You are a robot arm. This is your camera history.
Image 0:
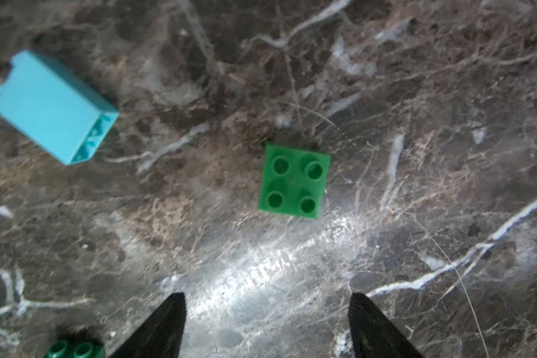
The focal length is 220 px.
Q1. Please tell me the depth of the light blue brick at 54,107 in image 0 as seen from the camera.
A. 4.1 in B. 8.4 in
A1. A. 4.1 in

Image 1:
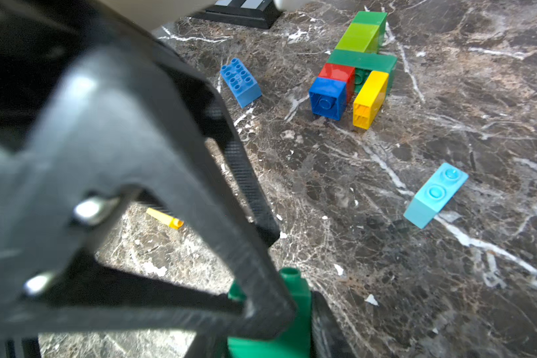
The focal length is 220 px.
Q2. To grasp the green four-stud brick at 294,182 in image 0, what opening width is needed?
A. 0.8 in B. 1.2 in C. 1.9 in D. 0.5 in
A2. B. 1.2 in

